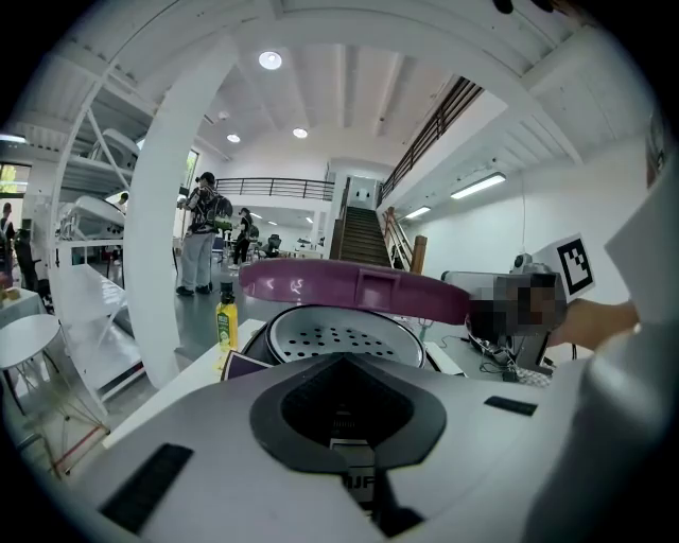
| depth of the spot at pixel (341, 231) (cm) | 248.2 |
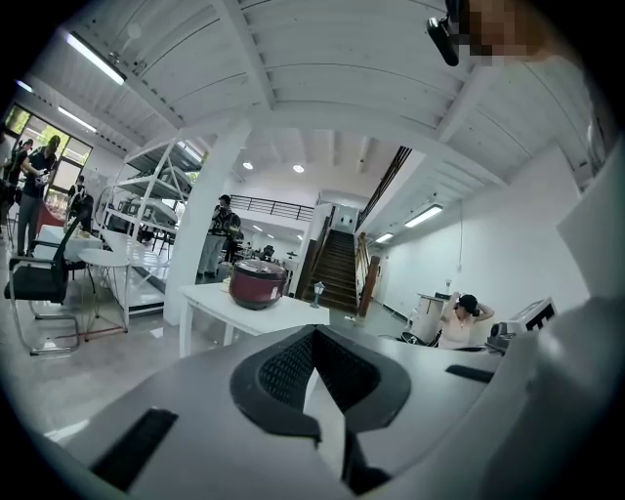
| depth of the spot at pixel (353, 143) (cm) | 555.8 |
